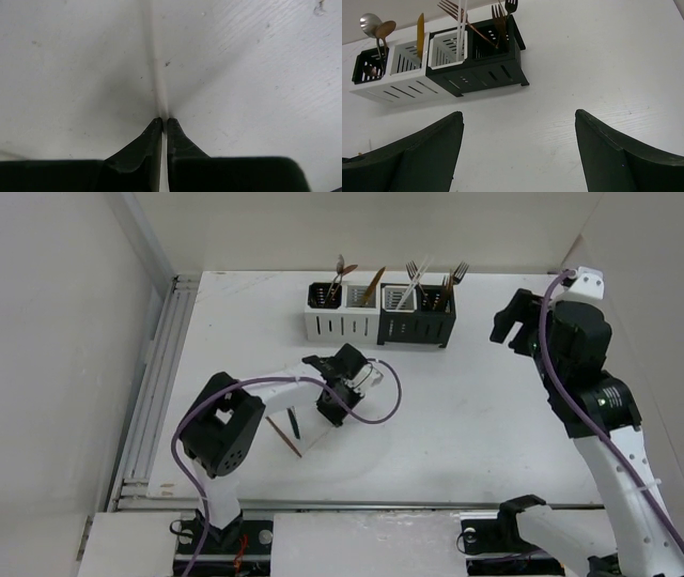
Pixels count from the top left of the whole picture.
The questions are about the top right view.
> With respect to the gripper, is the gold knife @ (420,28) located on the left or on the right?
left
> What advance is still needed to bring the fingertips level with the gold knife @ (420,28), in centimeters?
31.5 cm
